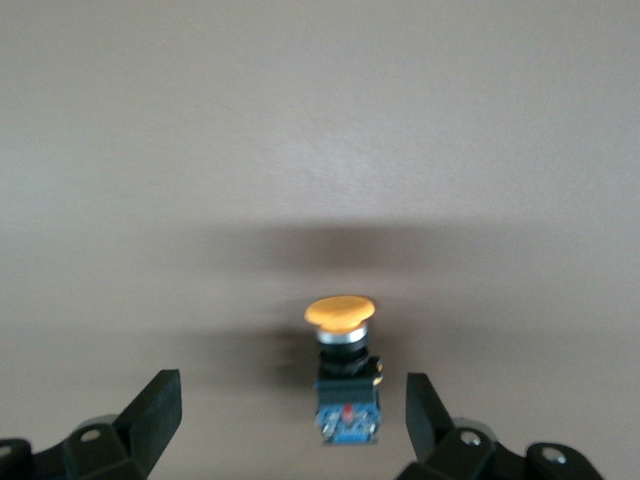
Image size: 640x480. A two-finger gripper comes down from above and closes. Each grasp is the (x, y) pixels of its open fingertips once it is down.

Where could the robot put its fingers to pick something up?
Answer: [[301, 366], [399, 358]]

